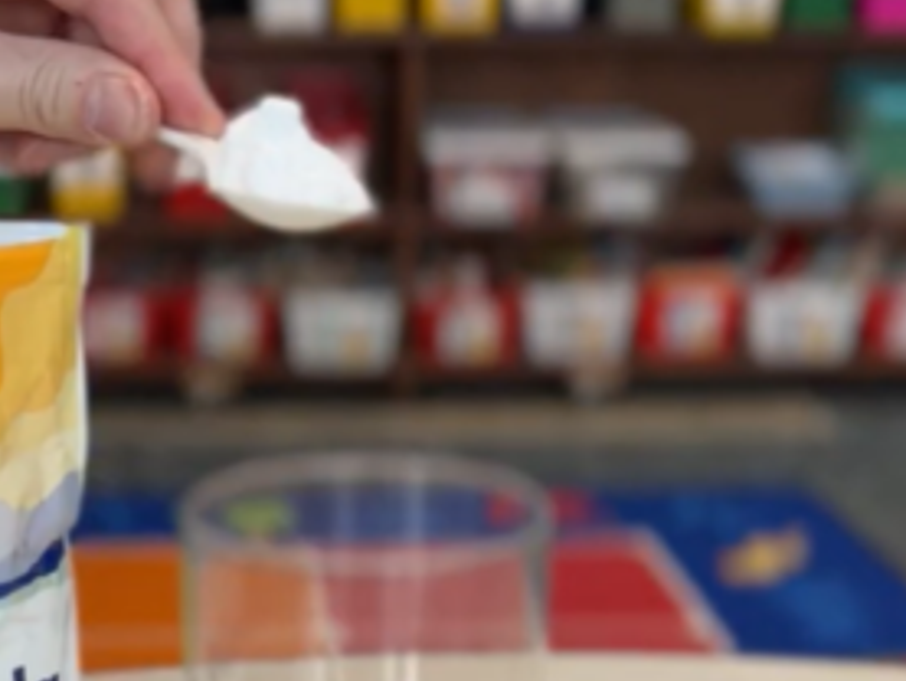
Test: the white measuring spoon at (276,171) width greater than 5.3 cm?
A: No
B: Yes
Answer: A
